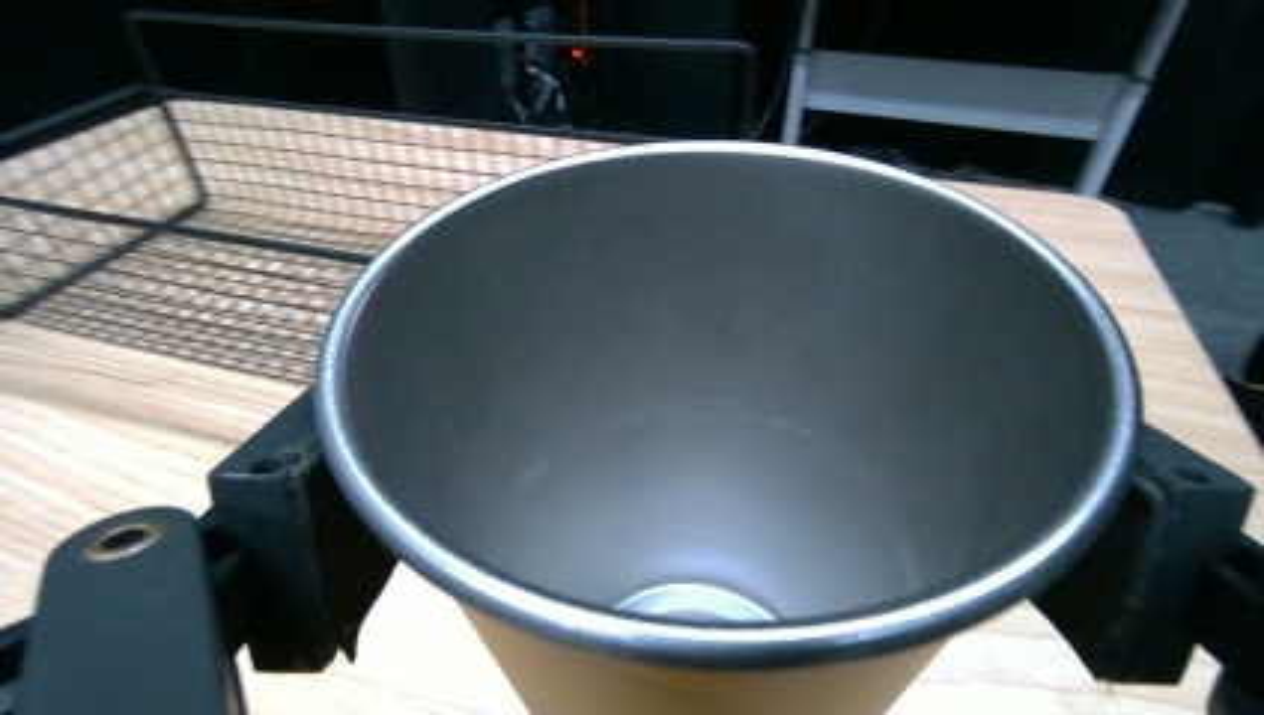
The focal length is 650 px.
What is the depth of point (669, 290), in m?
0.111
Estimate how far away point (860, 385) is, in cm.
10.2
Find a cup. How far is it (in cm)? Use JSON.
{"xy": [731, 415], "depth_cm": 12.4}
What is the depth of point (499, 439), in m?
0.100
